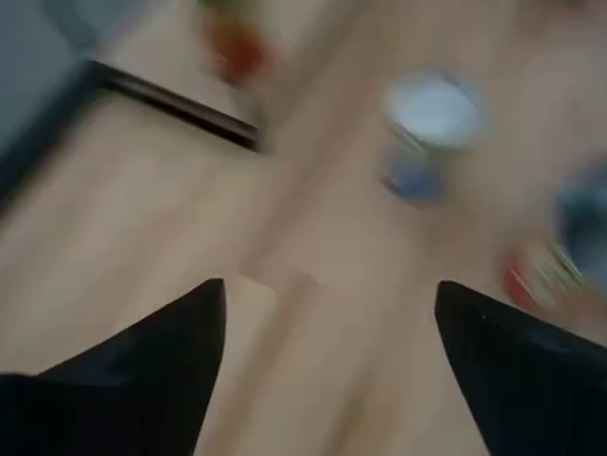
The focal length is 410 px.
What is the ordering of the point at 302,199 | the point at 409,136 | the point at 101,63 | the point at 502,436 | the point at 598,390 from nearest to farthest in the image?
1. the point at 598,390
2. the point at 502,436
3. the point at 409,136
4. the point at 302,199
5. the point at 101,63

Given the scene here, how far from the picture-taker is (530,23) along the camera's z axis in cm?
46.4

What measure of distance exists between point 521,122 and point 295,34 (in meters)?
0.246

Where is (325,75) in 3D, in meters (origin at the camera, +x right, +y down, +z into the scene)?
(0.024, -0.168, 0.452)

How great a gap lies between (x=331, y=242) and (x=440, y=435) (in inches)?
7.02

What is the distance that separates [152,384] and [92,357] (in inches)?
0.41

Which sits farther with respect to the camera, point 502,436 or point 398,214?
point 398,214

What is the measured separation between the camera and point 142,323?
77 millimetres

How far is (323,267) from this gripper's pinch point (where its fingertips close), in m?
0.259

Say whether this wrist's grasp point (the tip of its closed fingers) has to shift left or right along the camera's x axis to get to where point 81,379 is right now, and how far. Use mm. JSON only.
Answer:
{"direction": "left", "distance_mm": 41}

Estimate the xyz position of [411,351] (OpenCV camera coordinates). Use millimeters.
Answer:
(89, 102, 336)

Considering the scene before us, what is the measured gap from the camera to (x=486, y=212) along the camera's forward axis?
0.379 m

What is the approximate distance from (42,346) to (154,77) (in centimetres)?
27.3

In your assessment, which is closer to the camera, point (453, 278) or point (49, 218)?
point (453, 278)

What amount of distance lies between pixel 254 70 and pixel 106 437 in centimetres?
37.5

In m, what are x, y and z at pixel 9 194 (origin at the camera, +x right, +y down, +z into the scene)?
(-0.304, -0.035, 0.418)

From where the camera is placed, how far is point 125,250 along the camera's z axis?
0.387 meters

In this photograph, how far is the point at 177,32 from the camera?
43.3 centimetres

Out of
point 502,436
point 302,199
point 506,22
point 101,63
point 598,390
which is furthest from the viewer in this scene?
point 506,22

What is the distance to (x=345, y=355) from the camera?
1.110ft

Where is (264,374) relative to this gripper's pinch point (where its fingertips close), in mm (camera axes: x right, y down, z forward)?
(-41, 100, 227)

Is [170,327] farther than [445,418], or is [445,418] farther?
[445,418]

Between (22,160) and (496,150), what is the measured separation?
0.484 meters

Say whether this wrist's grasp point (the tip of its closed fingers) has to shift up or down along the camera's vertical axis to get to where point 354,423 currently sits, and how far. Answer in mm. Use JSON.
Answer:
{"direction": "down", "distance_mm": 133}

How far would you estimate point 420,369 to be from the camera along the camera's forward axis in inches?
13.01

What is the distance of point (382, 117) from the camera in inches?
16.81

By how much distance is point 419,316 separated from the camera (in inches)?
13.66
